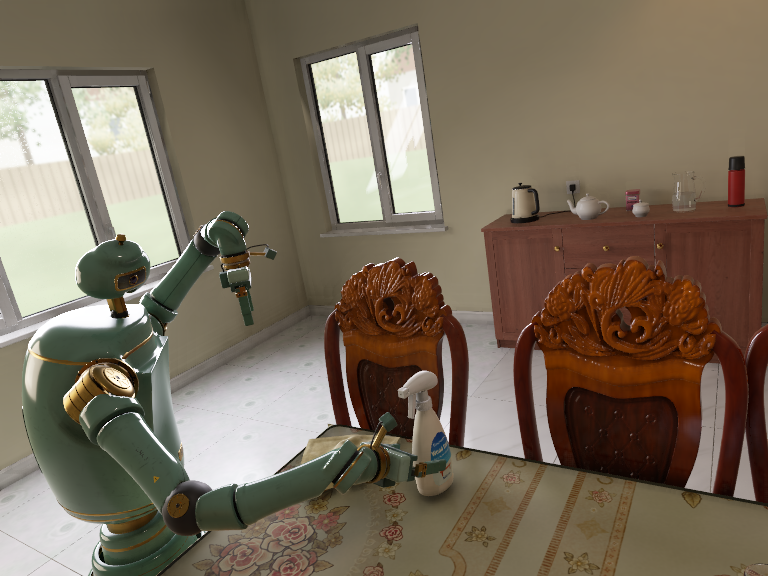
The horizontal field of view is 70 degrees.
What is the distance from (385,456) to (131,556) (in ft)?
2.66

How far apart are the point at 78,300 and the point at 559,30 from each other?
11.149ft

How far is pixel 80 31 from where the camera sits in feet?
10.89

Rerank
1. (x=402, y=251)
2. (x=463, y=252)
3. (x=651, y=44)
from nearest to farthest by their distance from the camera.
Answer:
(x=651, y=44)
(x=463, y=252)
(x=402, y=251)

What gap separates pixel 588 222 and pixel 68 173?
450.6 cm

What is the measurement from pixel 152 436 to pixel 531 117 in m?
3.19

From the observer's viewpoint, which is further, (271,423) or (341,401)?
(271,423)

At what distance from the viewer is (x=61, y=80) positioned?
3.29 metres

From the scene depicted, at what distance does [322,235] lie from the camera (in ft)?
15.38

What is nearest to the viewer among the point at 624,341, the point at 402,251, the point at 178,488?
the point at 178,488

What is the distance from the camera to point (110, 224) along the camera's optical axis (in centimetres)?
354.9

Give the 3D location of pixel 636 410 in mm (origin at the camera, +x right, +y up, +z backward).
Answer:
(515, -250, -1111)

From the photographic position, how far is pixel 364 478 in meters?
0.96

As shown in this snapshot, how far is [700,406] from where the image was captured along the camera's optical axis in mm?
1046

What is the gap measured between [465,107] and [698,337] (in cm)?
302.2

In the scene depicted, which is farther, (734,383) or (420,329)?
(420,329)

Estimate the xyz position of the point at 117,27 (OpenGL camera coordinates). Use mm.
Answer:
(-1720, 1681, -3516)

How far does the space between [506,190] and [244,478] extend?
2.48 metres

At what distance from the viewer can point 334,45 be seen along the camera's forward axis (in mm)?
4120

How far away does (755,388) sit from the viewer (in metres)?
1.03

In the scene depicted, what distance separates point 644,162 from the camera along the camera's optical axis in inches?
129.12

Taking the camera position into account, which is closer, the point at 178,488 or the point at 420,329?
the point at 178,488

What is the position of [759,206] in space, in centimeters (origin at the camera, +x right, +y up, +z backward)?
(196.5, 42.6, -285.0)
